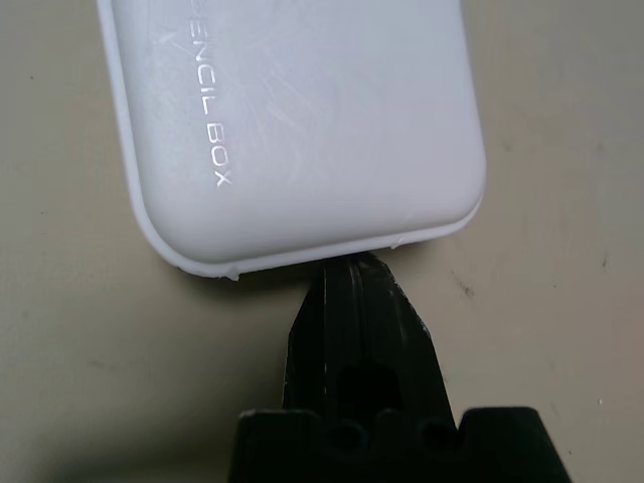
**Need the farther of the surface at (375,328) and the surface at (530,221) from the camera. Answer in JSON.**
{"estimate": "surface at (530,221)"}

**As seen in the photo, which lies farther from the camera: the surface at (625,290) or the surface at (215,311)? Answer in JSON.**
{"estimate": "surface at (625,290)"}

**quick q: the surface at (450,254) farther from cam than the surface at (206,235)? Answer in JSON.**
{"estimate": true}

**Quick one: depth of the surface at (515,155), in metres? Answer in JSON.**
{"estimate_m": 0.163}

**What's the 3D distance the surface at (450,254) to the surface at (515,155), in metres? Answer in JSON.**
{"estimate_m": 0.053}

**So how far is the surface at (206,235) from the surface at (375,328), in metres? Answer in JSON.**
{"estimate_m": 0.044}

